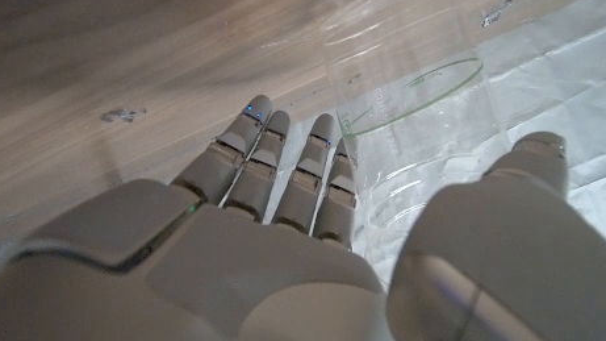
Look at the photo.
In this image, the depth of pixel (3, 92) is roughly 104 mm.
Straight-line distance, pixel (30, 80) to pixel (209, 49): 65 mm.
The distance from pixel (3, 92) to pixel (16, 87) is 5 mm.
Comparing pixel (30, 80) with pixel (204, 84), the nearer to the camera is pixel (30, 80).
